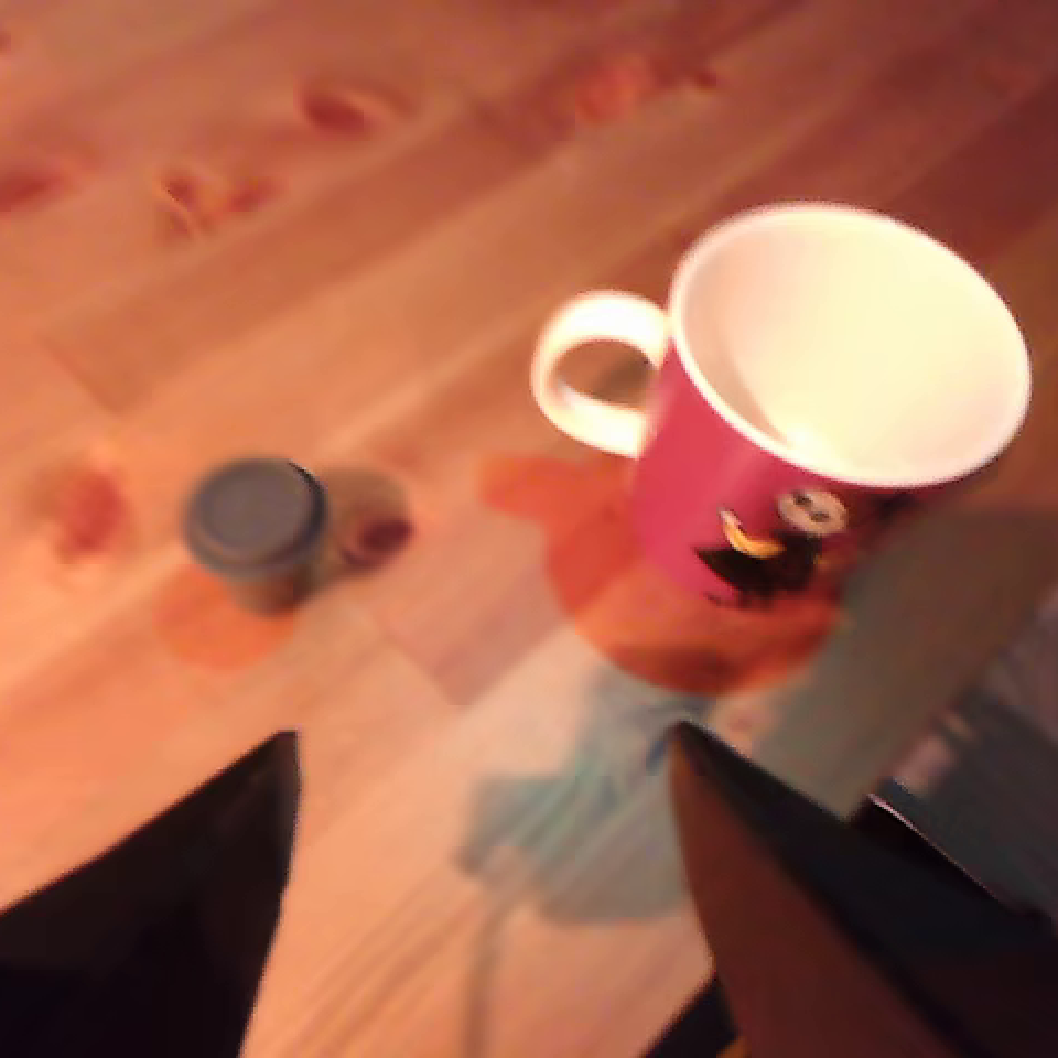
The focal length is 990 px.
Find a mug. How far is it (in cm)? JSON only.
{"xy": [838, 358], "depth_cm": 27.9}
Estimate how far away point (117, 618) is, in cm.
27.2
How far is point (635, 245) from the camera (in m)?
0.355
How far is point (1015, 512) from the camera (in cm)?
30.9
